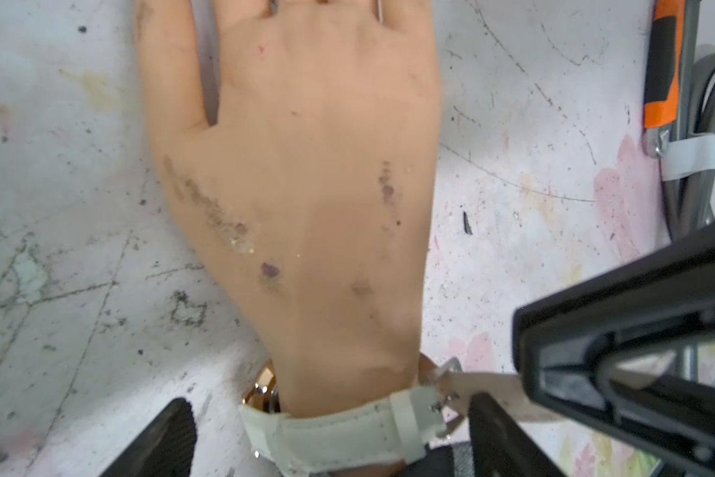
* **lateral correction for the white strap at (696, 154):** right
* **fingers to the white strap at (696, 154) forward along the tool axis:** 0.201 metres
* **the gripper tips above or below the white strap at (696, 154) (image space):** below
